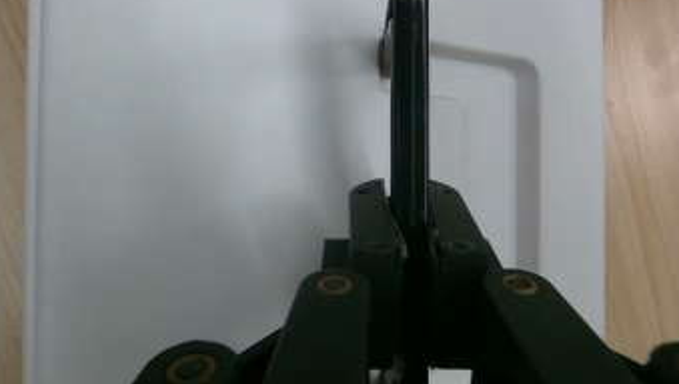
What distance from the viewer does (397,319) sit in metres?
0.079

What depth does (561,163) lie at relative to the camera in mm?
206

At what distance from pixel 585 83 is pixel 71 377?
25.3cm

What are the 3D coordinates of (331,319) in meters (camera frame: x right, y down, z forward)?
(-0.001, 0.019, 0.064)

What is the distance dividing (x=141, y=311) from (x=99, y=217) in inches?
1.45

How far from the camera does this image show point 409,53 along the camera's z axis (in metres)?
0.086

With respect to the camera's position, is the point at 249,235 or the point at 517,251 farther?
the point at 517,251

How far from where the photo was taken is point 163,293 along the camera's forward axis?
16.4 cm

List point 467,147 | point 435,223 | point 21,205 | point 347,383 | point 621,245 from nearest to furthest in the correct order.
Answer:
1. point 347,383
2. point 435,223
3. point 21,205
4. point 467,147
5. point 621,245

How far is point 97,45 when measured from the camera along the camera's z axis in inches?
6.23

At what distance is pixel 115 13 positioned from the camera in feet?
0.521

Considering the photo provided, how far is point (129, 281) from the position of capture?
6.30 inches

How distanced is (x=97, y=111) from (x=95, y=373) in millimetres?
94

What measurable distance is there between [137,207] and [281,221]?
52mm

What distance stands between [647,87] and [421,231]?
204 mm

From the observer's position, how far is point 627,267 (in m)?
0.218

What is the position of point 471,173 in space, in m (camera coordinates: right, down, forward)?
(0.060, -0.009, 0.194)

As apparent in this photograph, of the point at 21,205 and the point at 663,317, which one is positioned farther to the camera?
the point at 663,317

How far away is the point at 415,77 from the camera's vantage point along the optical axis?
86 mm

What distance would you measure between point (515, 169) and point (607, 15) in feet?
0.308

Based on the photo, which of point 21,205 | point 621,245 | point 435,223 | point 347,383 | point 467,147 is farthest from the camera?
point 621,245

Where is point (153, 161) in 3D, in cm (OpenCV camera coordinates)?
(-6.7, -1.1, 16.2)

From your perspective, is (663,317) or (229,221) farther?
(663,317)
